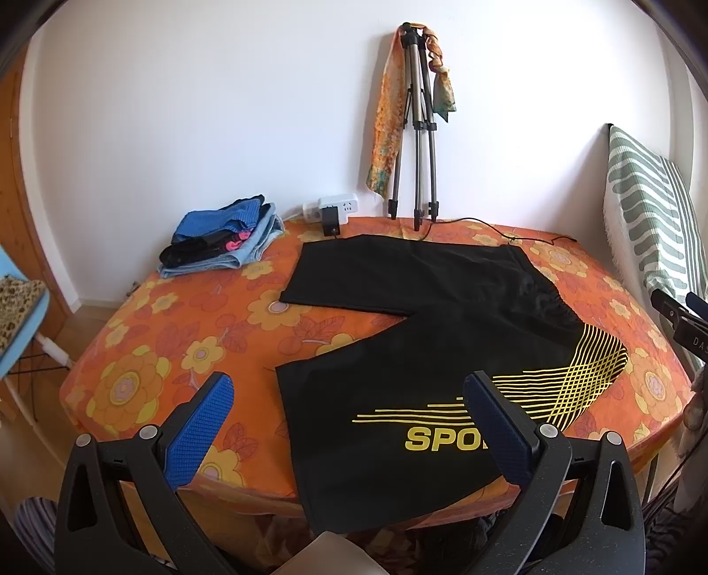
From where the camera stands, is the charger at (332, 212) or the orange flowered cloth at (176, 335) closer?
orange flowered cloth
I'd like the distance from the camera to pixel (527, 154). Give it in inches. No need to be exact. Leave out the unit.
21
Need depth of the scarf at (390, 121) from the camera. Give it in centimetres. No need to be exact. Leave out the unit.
53
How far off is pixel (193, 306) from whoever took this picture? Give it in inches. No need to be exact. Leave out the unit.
17
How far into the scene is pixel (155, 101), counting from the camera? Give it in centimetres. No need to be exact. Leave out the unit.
50
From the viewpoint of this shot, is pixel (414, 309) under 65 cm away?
yes
